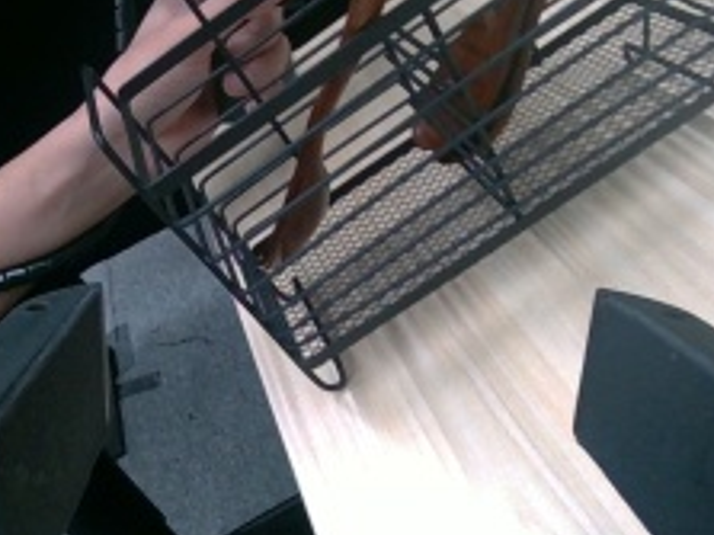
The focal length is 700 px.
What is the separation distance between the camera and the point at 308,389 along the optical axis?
0.987 ft

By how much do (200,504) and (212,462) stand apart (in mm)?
74

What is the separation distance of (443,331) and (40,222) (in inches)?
8.46

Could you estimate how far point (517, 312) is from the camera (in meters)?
0.277

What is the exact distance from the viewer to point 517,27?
24.9 centimetres

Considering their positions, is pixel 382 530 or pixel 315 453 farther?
pixel 315 453

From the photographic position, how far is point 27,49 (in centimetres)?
103.1

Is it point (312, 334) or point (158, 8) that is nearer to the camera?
point (312, 334)

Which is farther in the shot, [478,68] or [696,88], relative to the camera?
[696,88]

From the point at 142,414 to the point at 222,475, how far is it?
0.267 metres

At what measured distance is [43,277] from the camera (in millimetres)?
363

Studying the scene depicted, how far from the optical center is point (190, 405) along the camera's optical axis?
1289 mm

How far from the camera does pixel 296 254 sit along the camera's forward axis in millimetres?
308

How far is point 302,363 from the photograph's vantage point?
0.263m

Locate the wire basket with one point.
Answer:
(494, 100)

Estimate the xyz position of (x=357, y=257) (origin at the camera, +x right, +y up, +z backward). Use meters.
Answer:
(-0.001, 0.004, -0.299)

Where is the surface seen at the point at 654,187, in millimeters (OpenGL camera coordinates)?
(114, 31, -285)

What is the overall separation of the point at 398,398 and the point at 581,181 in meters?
0.105
